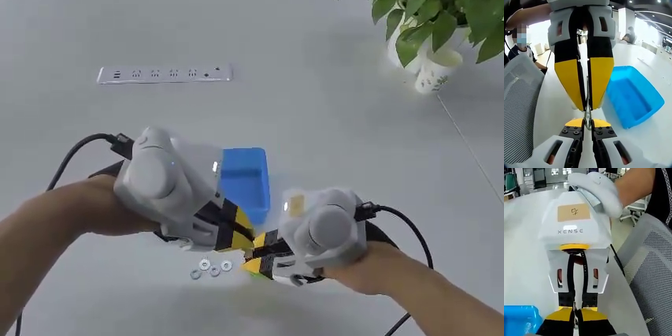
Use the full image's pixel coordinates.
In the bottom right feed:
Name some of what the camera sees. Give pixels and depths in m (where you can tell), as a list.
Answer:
- mesh chair (671,290)
- container (506,334): 0.128 m

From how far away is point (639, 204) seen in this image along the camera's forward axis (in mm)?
1830

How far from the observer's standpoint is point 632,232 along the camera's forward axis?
0.945ft

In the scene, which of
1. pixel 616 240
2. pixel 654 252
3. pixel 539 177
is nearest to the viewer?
pixel 654 252

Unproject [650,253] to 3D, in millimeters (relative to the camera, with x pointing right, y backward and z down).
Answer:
(167, -259, 1)

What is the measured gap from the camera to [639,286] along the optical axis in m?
0.266

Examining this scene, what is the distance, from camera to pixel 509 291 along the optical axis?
0.689 feet

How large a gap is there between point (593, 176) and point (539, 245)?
0.326 m

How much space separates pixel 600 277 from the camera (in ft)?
0.476

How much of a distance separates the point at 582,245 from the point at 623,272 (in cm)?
24.8

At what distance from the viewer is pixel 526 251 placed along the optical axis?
0.327 m

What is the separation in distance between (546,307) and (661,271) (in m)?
0.279

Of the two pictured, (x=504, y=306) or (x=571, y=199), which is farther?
(x=504, y=306)

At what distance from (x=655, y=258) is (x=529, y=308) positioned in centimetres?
29.9

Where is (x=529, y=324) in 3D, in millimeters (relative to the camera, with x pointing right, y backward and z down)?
(-114, -159, 146)

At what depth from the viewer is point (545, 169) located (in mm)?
4068

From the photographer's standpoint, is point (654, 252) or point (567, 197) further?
point (654, 252)

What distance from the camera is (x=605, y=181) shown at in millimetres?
79
